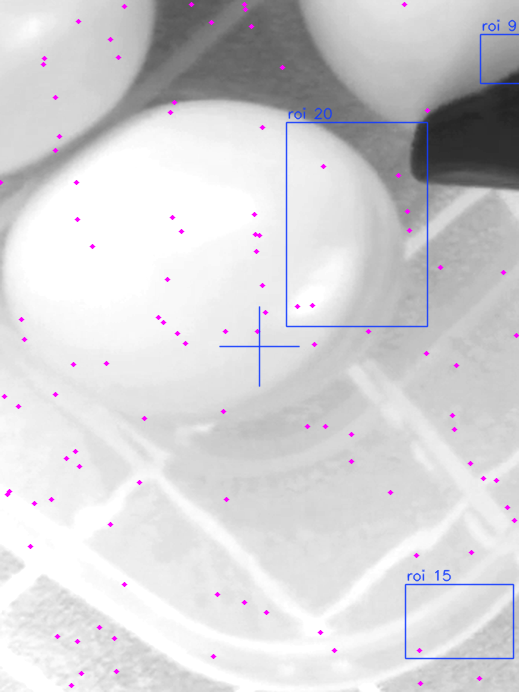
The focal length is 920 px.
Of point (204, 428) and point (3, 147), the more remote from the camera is point (204, 428).
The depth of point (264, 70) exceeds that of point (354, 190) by 1.0 inches.
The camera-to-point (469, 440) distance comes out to 6.8 inches.
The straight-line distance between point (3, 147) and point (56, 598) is 3.7 inches.
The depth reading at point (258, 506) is 6.7 inches.
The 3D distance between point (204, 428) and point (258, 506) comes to 0.8 inches.
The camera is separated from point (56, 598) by 6.6 inches.
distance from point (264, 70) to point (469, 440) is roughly 3.1 inches
